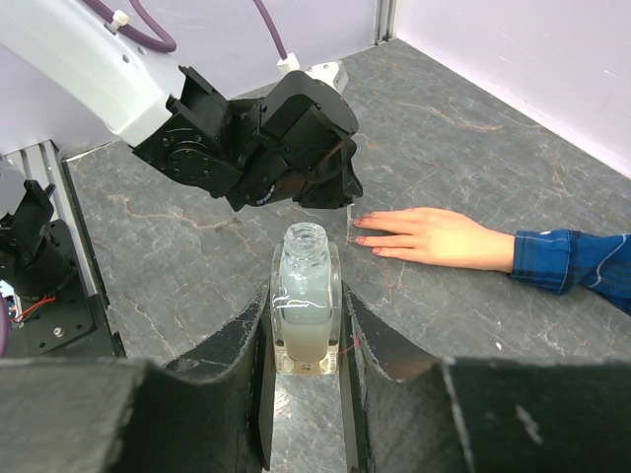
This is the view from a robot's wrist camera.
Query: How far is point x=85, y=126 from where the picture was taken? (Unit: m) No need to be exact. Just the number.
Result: 0.68
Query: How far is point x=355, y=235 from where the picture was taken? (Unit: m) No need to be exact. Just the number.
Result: 0.51
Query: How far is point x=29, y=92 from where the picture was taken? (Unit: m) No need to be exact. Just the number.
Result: 0.60
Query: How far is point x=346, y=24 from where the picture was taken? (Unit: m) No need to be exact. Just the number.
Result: 0.83
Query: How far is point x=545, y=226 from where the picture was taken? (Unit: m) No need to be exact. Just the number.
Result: 0.51
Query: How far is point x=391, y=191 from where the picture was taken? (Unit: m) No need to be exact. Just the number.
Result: 0.56
